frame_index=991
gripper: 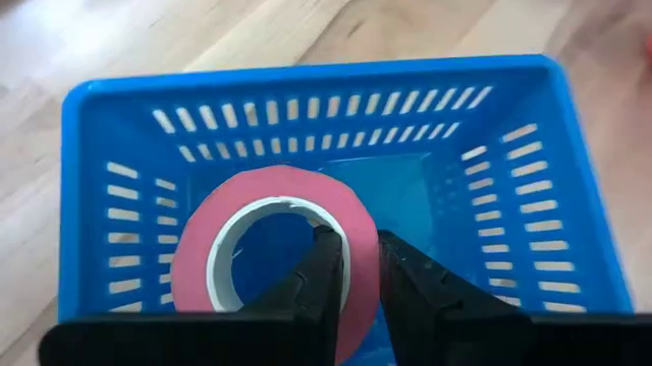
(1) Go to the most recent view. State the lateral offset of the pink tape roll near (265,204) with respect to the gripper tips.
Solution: left: 3.1 centimetres
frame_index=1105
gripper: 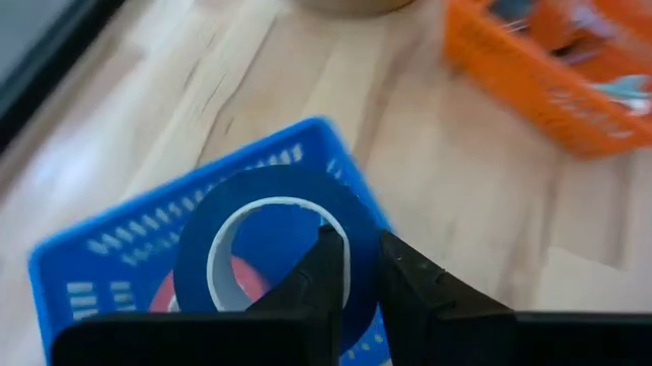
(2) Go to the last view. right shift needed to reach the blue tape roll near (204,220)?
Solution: no
